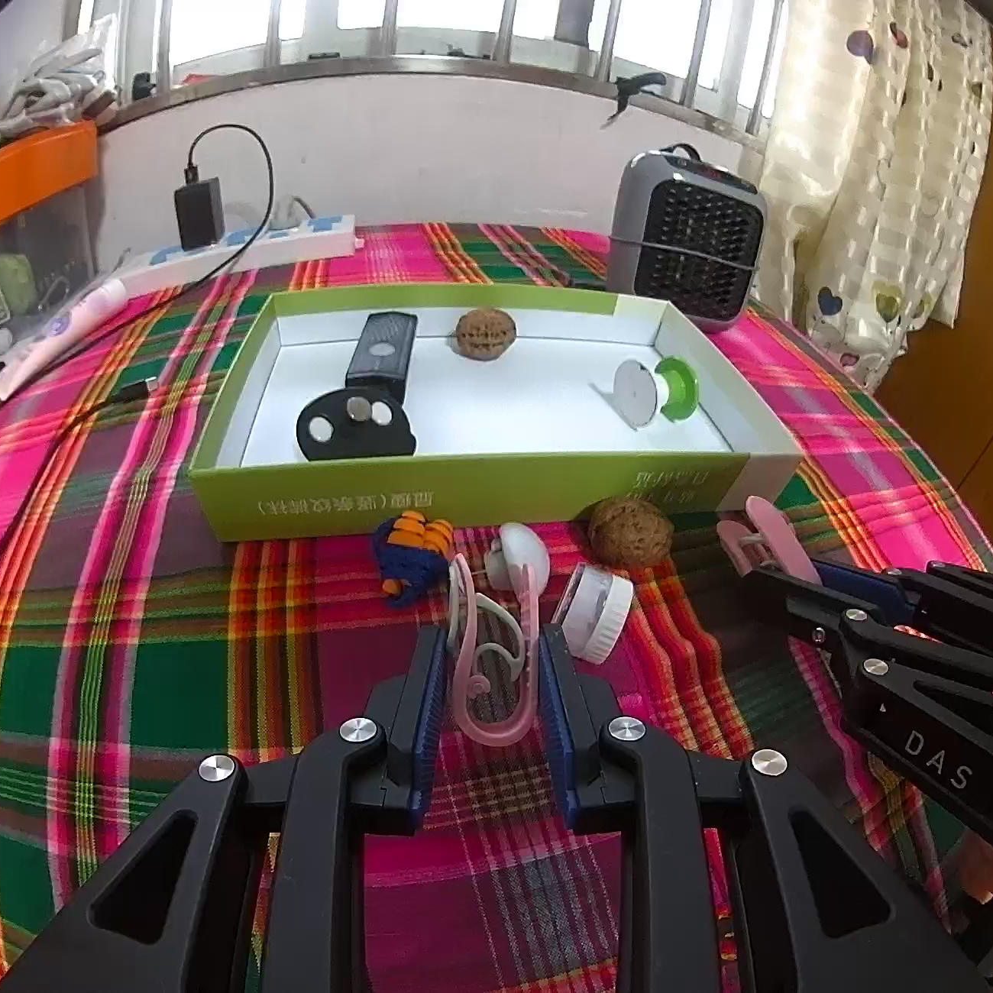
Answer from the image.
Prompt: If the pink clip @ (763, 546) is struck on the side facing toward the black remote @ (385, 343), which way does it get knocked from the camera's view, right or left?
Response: Right

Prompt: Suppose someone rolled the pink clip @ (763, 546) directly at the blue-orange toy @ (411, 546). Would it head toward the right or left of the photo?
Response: Left

